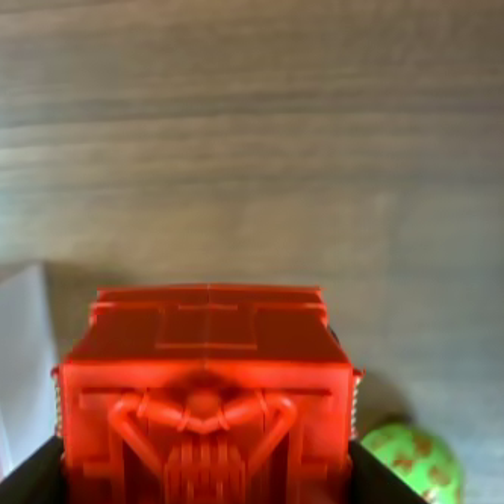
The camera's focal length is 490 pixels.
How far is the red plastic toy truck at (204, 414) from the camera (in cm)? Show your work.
True span ~ 4.3 cm
Endpoints: (64, 414), (351, 414)
Span in the image = 351 - 64 = 287 px
Distance from the camera = focal length * true span / span in the image = 490 * 4.3 / 287 = 7.3 cm
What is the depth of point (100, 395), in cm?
7.3
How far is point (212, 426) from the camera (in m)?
0.071
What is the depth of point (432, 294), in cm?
31.6
